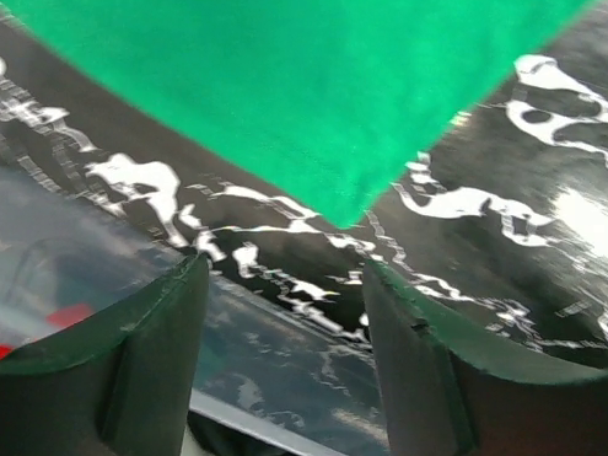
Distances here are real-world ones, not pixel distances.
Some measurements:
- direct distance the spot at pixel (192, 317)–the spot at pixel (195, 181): 9.7cm
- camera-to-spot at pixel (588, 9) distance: 15.7cm
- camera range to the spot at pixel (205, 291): 15.1cm
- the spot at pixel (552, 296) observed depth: 24.2cm
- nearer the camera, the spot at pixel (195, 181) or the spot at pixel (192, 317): The spot at pixel (192, 317)
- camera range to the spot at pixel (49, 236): 23.8cm
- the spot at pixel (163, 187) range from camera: 21.7cm
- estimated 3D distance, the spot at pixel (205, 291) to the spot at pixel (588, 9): 15.6cm
